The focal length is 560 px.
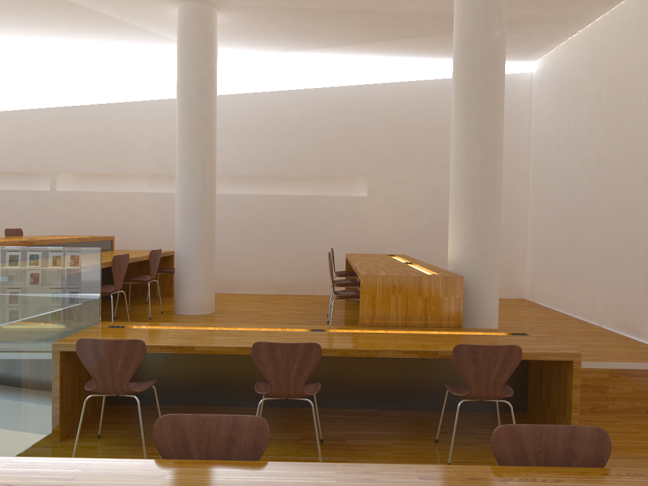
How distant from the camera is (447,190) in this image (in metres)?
7.76

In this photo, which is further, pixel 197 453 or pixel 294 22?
pixel 294 22

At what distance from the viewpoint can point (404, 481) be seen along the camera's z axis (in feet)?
5.33

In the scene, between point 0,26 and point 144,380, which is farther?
point 0,26

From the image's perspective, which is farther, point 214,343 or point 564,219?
point 564,219

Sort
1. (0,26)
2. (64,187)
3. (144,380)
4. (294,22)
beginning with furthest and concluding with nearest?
(64,187)
(0,26)
(294,22)
(144,380)

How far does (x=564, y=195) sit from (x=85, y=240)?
219 inches

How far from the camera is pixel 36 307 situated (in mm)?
4105

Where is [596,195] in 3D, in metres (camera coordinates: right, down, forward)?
(2.82, -0.49, 5.81)

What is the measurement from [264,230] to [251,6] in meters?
2.99

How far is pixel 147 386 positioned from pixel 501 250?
5.76 m

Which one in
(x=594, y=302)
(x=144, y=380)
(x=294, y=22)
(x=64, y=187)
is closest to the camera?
(x=144, y=380)

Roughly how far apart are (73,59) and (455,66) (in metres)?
5.70

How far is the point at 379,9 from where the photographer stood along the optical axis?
19.1ft

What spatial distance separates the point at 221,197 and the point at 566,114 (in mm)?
4506

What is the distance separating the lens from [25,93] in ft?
25.8

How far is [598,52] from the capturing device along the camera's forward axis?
19.1 feet

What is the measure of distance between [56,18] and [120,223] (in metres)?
2.67

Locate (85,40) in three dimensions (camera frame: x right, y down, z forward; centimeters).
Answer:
(-306, -259, 719)

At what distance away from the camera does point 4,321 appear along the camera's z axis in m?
4.09

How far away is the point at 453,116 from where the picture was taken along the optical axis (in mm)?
4695

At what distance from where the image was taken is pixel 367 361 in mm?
4101

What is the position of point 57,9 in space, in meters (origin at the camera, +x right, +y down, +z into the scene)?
(-3.00, -2.63, 6.32)
